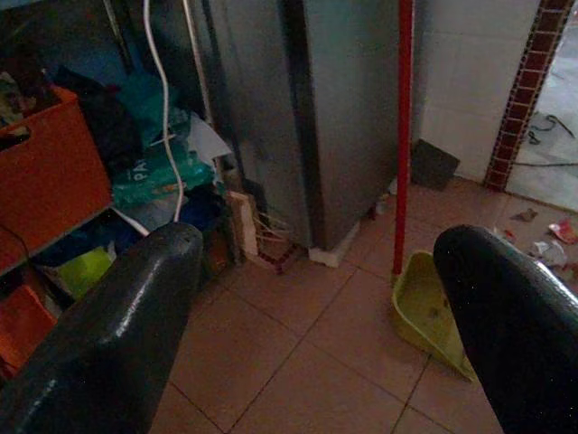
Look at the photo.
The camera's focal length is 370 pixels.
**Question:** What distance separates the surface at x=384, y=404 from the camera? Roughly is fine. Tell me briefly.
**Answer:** Estimated at 84 cm.

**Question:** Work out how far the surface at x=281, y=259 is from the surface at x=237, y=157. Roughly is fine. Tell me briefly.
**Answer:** Roughly 34 cm in a straight line.

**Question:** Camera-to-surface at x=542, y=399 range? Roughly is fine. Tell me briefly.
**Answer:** 6 cm, roughly.

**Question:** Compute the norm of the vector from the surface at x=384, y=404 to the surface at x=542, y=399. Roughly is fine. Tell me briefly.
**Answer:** About 89 cm, straight-line.

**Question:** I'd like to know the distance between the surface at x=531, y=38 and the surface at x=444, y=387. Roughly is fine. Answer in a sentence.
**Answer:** The distance is about 96 cm.

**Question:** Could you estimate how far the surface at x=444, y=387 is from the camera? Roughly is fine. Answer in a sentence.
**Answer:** It's about 86 cm away.

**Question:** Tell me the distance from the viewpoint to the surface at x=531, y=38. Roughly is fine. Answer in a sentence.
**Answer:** It's 101 cm away.

